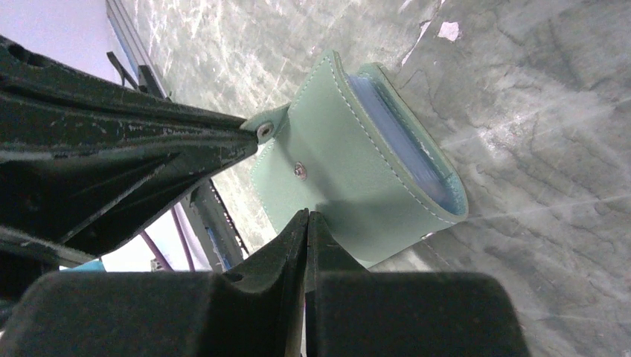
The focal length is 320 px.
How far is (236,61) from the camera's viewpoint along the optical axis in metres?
0.231

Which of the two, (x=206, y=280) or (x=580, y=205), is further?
(x=580, y=205)

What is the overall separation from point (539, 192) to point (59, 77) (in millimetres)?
149

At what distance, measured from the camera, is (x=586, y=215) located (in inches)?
3.54

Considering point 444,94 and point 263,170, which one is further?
point 263,170

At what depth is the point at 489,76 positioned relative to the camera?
0.331 feet

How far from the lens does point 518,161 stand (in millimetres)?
101

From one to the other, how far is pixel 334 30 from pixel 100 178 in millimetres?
114

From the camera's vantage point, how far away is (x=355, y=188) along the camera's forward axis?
122 millimetres

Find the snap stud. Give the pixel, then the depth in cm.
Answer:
(298,170), 14.8 cm

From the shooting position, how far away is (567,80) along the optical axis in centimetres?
8.6

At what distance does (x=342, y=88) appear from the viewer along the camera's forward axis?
11.1 centimetres

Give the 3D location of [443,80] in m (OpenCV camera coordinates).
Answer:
(0.043, -0.034, 0.113)

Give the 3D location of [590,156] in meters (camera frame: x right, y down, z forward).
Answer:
(0.073, -0.005, 0.086)

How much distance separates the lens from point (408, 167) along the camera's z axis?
0.361 ft

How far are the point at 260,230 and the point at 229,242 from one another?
8.7 centimetres

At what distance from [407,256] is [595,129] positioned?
0.286 ft

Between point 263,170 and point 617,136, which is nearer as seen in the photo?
point 617,136
